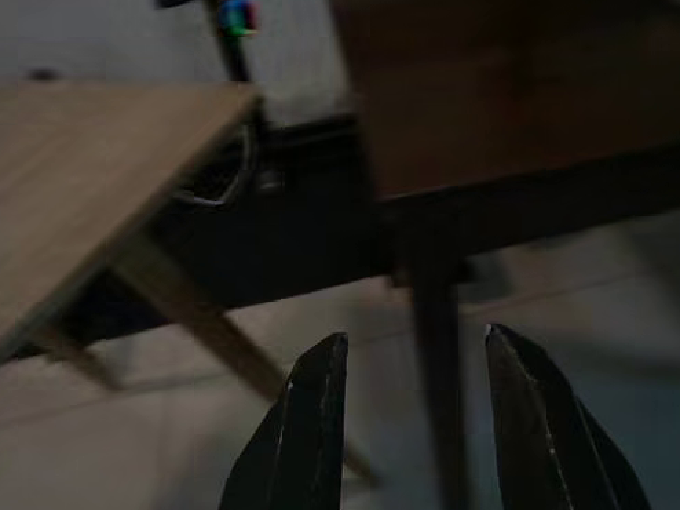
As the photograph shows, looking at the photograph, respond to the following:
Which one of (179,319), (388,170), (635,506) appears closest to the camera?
(635,506)

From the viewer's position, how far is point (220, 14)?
1249 millimetres

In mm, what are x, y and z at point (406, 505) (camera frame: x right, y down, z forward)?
(101, 379, 829)

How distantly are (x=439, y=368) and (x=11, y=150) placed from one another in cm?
42.6

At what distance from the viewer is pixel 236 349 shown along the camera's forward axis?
0.626 meters

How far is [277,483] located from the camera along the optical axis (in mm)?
70

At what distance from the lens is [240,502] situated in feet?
0.233

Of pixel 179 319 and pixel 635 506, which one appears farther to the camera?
pixel 179 319

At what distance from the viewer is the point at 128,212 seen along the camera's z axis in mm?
403

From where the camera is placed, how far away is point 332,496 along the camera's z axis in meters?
0.079

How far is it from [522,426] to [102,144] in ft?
1.576

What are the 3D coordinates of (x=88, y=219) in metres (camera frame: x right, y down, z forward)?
(-0.176, -0.024, 0.405)

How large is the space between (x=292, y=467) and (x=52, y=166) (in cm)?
47.9

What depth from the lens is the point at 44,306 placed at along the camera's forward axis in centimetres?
35.2

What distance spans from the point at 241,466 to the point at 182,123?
1.466 ft

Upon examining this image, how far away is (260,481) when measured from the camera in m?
0.071

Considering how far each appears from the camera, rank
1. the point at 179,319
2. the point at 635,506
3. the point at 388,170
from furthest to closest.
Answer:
the point at 179,319 → the point at 388,170 → the point at 635,506

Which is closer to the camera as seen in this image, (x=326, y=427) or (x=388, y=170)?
(x=326, y=427)

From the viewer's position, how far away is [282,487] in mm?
69

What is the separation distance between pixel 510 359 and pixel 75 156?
1.553ft

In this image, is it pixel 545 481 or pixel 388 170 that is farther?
pixel 388 170

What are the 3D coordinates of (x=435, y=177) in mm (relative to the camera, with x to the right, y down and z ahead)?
(63, -51, 369)

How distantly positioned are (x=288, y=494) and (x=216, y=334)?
550mm
